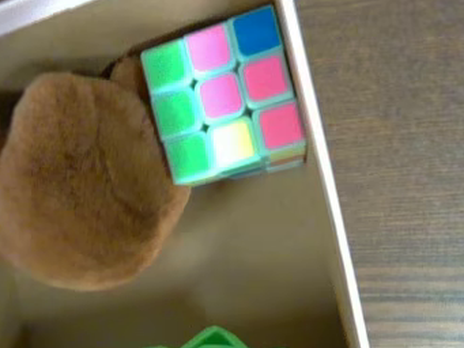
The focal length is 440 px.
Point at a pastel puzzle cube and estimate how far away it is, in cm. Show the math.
Pixel: (225, 108)
Edge pixels: (154, 117), (291, 83)
Size in pixels = sqrt((291 - 154)**2 + (117 - 83)**2) = 141 px
Physical size ~ 5.7 cm
Distance from the camera = focal length * physical size / size in pixels = 440 * 5.7 / 141 = 17.8 cm
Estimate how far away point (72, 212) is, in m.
0.17
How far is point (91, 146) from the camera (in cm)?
16.2
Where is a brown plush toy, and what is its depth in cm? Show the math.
Pixel: (64, 201)
Edge pixels: (25, 91), (103, 289)
Size in pixels = sqrt((103 - 25)**2 + (289 - 91)**2) = 213 px
Physical size ~ 8.3 cm
Distance from the camera = focal length * physical size / size in pixels = 440 * 8.3 / 213 = 17.1 cm
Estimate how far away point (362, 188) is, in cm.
22.3
